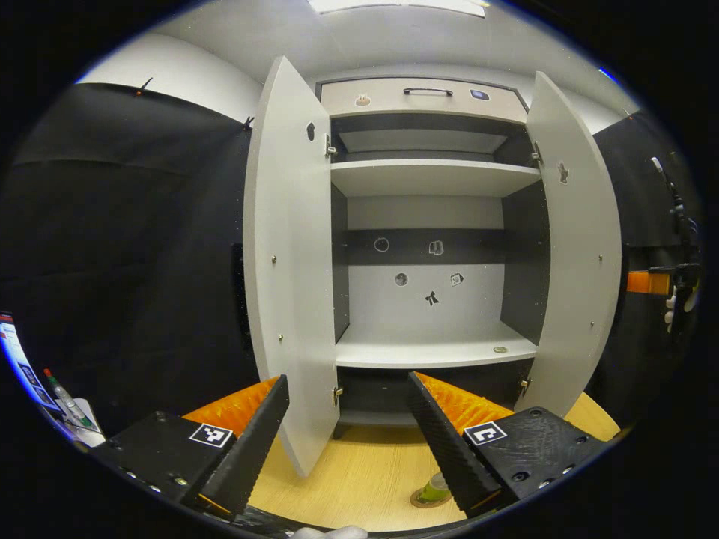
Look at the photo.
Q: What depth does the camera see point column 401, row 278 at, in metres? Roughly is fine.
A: 0.69 metres
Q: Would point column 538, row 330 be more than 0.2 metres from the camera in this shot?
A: yep
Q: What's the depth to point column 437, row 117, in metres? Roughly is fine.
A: 0.41 metres
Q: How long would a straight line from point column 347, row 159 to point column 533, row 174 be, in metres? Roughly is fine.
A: 0.51 metres
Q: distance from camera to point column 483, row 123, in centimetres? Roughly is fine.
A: 40 centimetres
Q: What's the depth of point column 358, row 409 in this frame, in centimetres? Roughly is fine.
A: 54 centimetres
